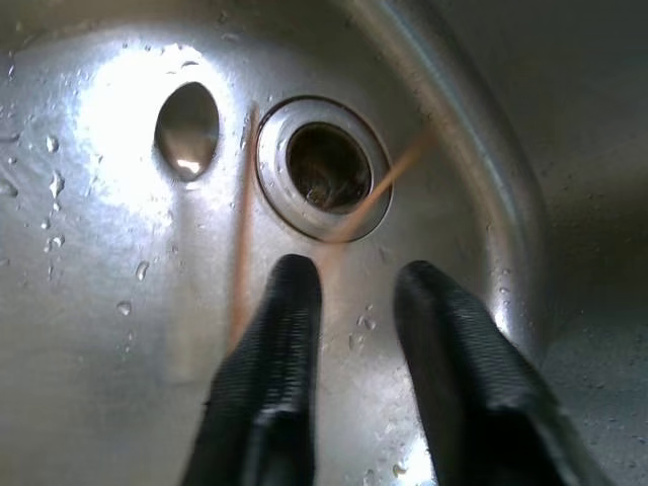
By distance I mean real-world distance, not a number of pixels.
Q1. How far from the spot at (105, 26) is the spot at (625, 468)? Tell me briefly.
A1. 33.3 cm

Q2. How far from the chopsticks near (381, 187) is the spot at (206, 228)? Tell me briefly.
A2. 12.3 cm

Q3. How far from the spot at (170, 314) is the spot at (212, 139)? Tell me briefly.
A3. 9.8 cm

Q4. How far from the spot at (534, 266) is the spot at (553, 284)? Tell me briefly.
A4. 1.8 cm

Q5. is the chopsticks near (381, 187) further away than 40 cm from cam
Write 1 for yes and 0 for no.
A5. 0

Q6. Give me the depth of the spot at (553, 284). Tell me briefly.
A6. The camera is 27.9 cm from the spot at (553, 284).

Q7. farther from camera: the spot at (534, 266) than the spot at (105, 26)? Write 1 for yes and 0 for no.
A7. 1

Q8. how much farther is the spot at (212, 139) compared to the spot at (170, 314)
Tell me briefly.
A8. The spot at (212, 139) sits 3.1 cm further back.

